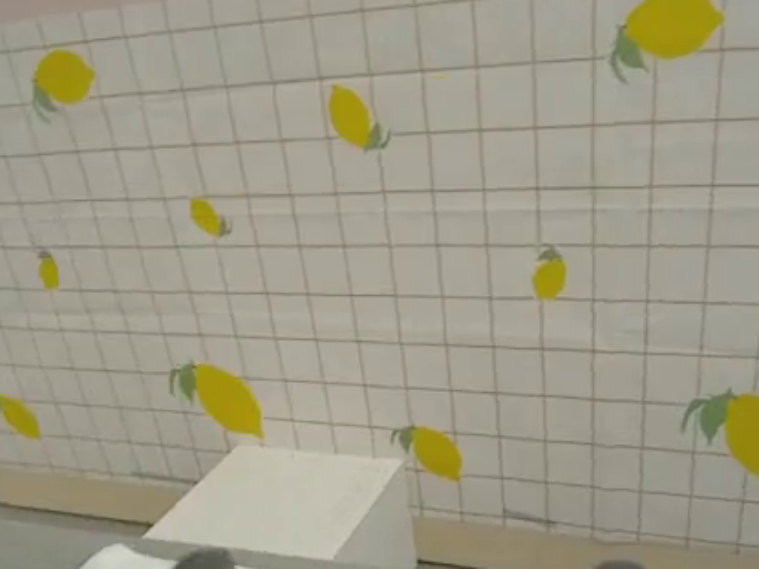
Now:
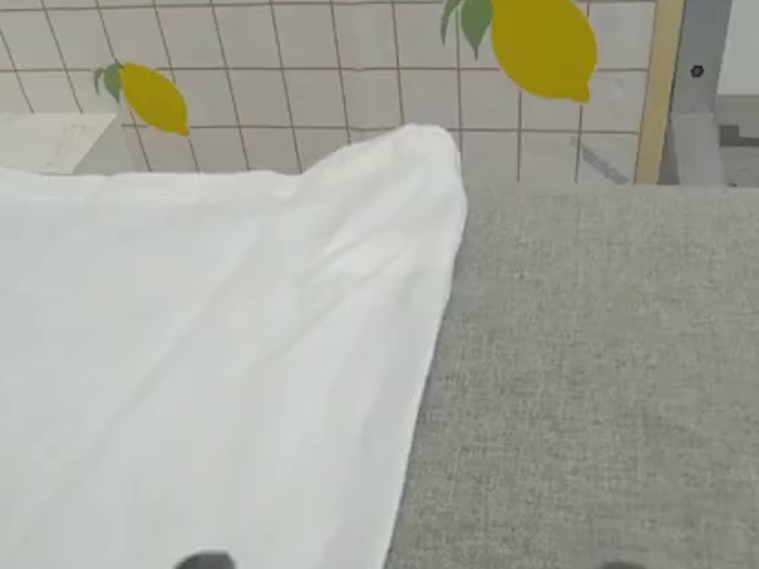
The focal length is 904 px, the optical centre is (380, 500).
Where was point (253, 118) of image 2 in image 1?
[515, 472]
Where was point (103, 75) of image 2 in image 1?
[399, 433]
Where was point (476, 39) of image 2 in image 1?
[711, 432]
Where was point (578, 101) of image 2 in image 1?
out of view
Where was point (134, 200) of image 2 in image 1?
out of view
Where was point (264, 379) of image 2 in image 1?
out of view
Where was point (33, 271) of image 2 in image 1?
out of view
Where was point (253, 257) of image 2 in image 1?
out of view
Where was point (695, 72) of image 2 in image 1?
out of view
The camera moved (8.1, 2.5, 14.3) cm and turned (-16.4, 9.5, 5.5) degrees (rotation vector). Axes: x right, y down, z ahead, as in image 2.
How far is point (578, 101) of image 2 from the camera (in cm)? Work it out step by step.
Match in image 1: out of view, so can't triangulate
Estimated depth ≈ 71.2 cm
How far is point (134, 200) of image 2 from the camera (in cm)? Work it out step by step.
Match in image 1: out of view, so can't triangulate
Estimated depth ≈ 27.4 cm
